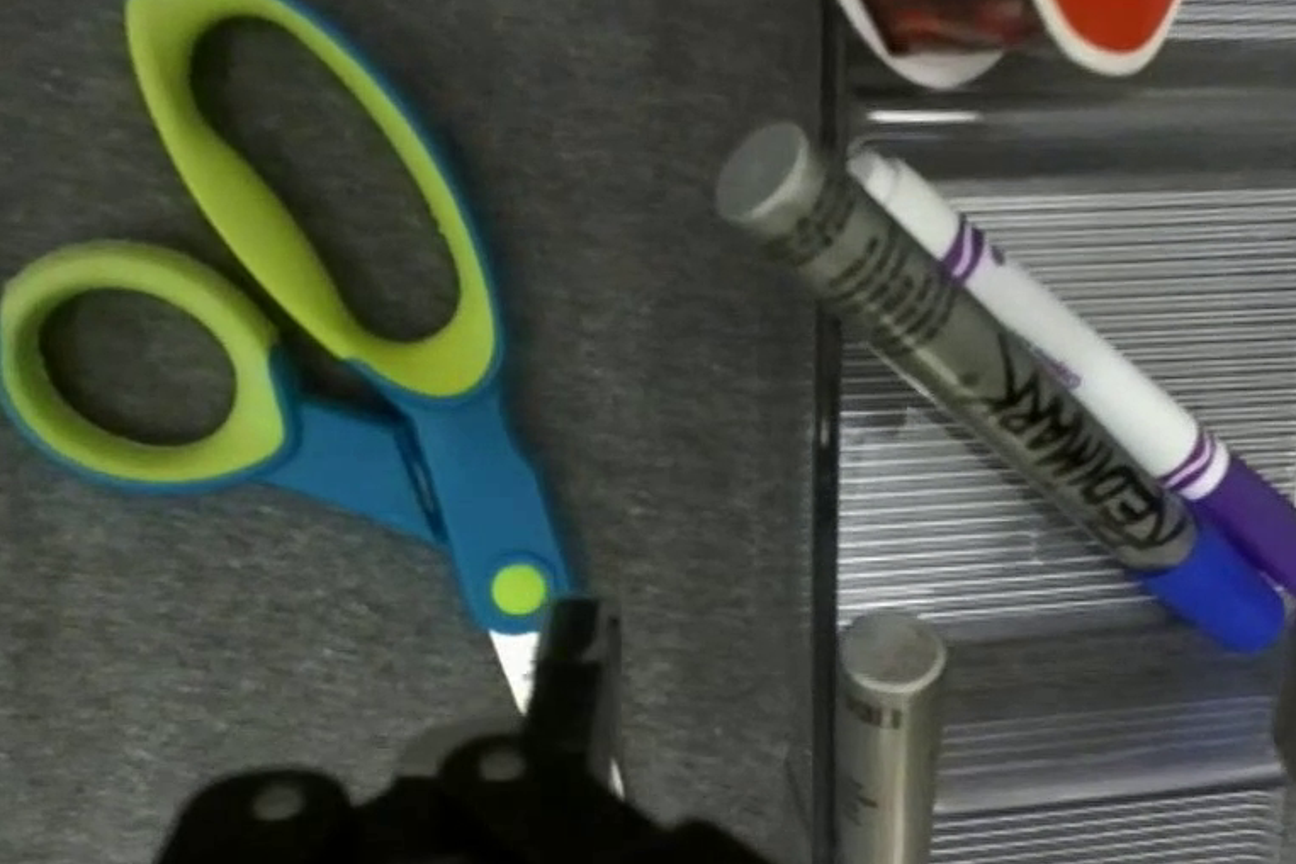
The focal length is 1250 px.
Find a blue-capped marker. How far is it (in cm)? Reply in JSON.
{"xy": [794, 199], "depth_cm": 14.6}
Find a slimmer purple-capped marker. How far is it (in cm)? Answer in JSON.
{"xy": [1172, 445], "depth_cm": 22.3}
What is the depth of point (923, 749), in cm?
18.9
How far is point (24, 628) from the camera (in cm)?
22.3
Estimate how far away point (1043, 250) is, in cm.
23.5
